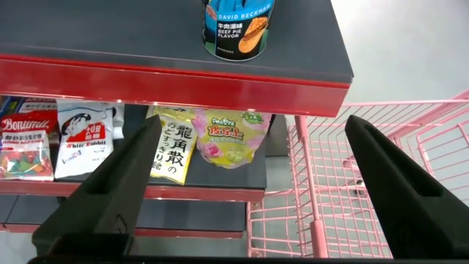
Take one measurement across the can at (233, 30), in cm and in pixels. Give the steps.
Actual span ≈ 5.9 cm
Opposite edges: (202, 30), (267, 30)
Span in the image = 267 - 202 = 65 px
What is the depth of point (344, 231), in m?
1.026
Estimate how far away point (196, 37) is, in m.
0.244
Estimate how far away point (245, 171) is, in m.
0.622
